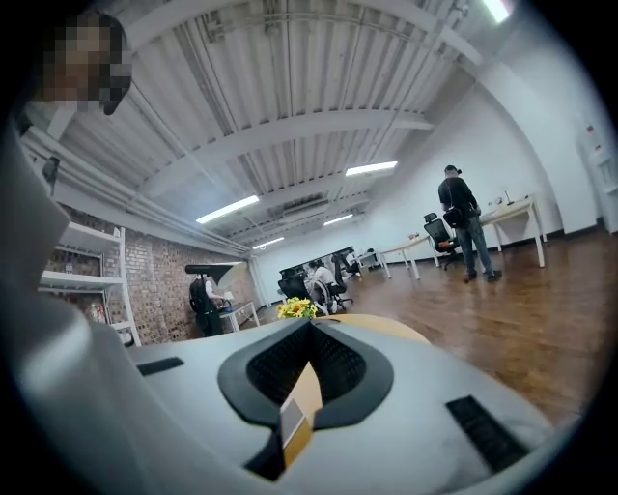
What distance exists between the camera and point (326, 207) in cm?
438.6

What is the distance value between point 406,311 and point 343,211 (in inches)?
160.33

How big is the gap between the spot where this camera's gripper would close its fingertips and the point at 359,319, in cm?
60.4

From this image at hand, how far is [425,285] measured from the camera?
86.80 inches

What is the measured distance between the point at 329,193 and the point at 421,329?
3909 millimetres

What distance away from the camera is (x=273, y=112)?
1.47 meters

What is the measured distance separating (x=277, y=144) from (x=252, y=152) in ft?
1.37

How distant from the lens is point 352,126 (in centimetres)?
174.2

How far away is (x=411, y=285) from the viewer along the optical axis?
2496 mm

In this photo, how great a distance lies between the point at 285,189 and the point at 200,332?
355.8cm

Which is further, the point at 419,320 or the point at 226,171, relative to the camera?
the point at 226,171

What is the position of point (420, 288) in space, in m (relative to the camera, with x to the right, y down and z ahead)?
(1.998, 0.787, 2.207)

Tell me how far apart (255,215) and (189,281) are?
234.5cm

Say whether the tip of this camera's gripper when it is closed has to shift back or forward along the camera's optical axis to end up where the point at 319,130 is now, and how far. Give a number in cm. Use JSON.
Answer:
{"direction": "forward", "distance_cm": 157.5}

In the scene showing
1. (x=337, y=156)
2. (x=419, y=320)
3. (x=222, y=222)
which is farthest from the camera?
(x=222, y=222)

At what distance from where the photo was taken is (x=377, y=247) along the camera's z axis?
506.7 cm

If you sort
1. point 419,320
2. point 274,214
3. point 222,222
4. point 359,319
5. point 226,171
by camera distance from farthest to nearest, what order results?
point 274,214, point 222,222, point 226,171, point 419,320, point 359,319

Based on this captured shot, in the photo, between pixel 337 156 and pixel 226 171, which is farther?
pixel 337 156

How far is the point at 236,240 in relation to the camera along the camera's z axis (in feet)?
14.93

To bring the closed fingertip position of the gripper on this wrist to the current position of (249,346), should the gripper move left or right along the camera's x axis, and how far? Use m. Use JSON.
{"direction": "left", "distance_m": 0.023}

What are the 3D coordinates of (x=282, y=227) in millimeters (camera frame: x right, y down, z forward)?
(-956, -604, 5001)

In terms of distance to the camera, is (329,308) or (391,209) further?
(391,209)

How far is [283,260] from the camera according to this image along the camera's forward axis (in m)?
5.21

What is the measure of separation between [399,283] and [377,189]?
2978 millimetres

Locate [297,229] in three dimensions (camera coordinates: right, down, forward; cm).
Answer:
(-42.9, -55.1, 517.4)

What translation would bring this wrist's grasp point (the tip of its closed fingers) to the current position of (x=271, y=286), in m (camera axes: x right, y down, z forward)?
(-1.395, 1.482, 5.059)

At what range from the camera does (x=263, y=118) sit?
1501 mm
